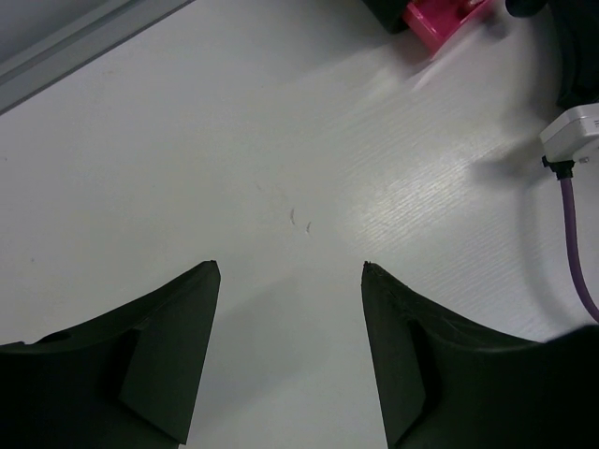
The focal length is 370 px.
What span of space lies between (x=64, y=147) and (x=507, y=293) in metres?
0.407

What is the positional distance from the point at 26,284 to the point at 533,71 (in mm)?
483

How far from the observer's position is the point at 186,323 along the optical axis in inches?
4.46

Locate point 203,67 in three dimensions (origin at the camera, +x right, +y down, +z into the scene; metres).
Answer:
(-0.089, -0.140, 0.326)

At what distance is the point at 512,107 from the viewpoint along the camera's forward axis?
31.7 cm

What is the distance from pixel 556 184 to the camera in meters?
0.312

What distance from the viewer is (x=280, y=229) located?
316 mm

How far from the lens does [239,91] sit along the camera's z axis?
1.062 feet

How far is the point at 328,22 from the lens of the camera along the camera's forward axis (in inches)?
12.84

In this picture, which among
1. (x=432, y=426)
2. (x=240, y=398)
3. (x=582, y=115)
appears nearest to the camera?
(x=432, y=426)

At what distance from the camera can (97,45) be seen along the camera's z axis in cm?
33.2

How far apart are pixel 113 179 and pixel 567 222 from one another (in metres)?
0.389

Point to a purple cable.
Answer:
(573, 243)

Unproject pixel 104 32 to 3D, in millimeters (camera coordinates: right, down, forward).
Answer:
(-182, -176, 332)

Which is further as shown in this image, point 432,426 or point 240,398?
point 240,398

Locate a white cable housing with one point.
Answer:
[573,134]

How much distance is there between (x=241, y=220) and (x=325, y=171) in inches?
3.31

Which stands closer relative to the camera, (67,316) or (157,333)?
(157,333)

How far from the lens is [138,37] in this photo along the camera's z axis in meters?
0.328
